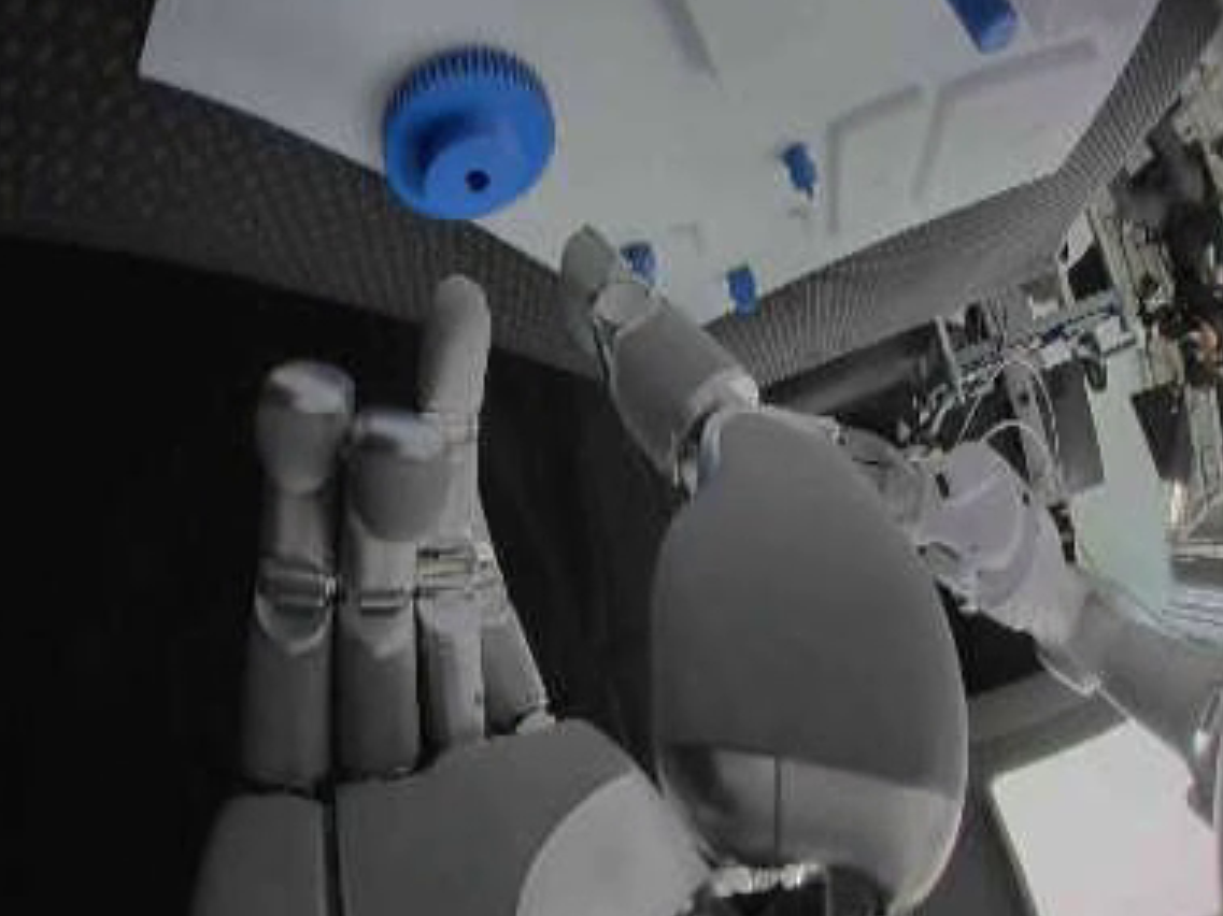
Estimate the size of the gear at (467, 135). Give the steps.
Real size ≈ 5.0 cm
Endpoints: (467, 49), (467, 217)
Size in pixels = 217 - 49 = 168 px
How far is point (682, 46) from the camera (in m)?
0.121
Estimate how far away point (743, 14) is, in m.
0.102
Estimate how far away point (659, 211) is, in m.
0.214
